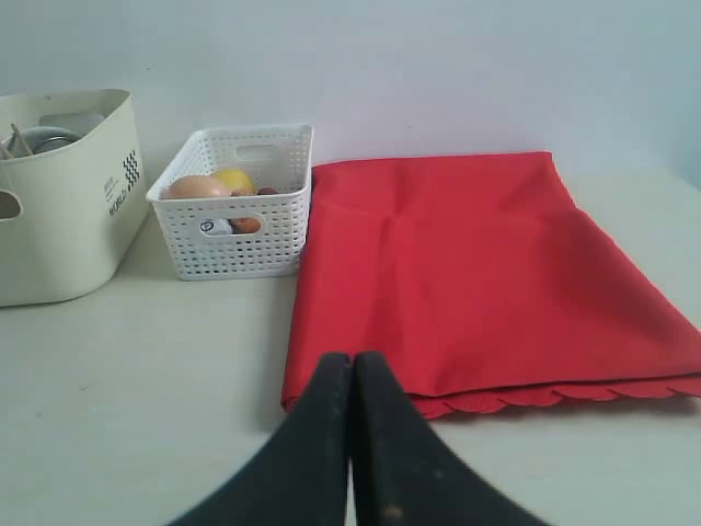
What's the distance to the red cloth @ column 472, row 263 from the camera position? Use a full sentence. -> In camera coordinates, the red cloth @ column 472, row 263 has a depth of 51.7 centimetres.
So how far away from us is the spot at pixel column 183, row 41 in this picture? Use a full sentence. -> From the look of it, the spot at pixel column 183, row 41 is 61.0 centimetres from the camera.
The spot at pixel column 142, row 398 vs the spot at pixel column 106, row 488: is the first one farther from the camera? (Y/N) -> Y
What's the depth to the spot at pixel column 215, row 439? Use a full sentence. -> Looking through the camera, the spot at pixel column 215, row 439 is about 35.8 centimetres away.
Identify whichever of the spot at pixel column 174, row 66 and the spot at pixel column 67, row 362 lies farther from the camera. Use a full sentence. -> Of the spot at pixel column 174, row 66 and the spot at pixel column 67, row 362, the camera is farther from the spot at pixel column 174, row 66.
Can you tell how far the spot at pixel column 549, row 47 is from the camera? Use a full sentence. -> The range from the camera to the spot at pixel column 549, row 47 is 61.9 centimetres.
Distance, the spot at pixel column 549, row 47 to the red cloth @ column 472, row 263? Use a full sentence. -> The spot at pixel column 549, row 47 and the red cloth @ column 472, row 263 are 28.4 centimetres apart.
